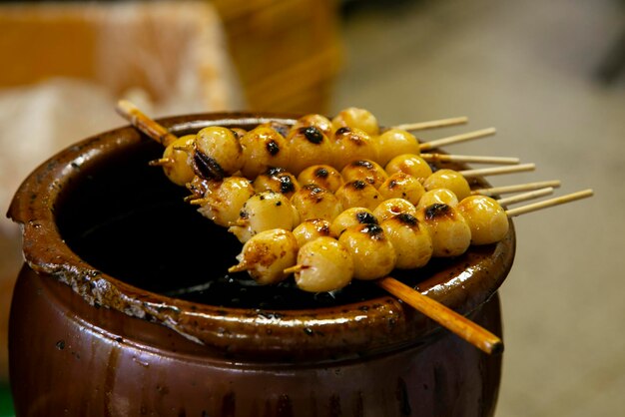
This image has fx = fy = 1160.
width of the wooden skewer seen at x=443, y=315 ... 0.3 in
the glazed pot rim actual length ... 9.2 in
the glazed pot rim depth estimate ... 22.1 in
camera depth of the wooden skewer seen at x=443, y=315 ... 22.5 in
